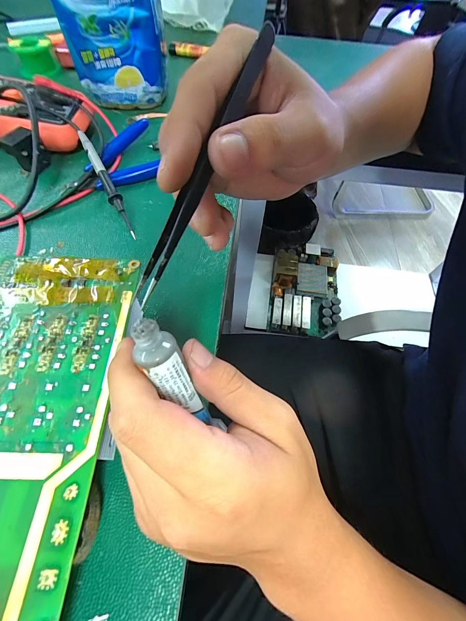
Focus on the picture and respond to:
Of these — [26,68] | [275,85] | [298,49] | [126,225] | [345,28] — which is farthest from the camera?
[345,28]

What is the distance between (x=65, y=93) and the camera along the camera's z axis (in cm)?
28.8

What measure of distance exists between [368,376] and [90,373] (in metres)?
0.378

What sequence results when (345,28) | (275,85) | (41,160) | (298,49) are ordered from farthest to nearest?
1. (345,28)
2. (298,49)
3. (41,160)
4. (275,85)

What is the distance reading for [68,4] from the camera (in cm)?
25.9

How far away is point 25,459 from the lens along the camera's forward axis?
4.98 inches

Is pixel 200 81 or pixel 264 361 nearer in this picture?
pixel 200 81

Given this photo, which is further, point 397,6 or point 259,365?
point 397,6

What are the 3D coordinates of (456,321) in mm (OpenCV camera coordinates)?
(199, 10, 246)

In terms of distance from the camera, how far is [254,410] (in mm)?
125

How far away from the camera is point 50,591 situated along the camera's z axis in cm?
10.5

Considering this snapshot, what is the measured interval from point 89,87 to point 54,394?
14.12 inches

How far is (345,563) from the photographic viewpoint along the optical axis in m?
0.131

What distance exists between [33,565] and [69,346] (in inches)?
3.65

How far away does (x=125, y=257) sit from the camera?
23.2 cm

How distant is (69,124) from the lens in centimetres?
27.2

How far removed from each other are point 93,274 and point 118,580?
6.46 inches

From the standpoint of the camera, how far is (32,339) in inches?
6.13

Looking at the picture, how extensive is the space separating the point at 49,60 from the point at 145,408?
0.522 m

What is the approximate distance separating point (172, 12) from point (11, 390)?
63.0cm

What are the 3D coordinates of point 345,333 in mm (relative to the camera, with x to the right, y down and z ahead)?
(176, 36, 434)

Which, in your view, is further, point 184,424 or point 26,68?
point 26,68

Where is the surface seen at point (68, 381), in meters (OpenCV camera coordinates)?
(-0.086, 0.037, 0.145)
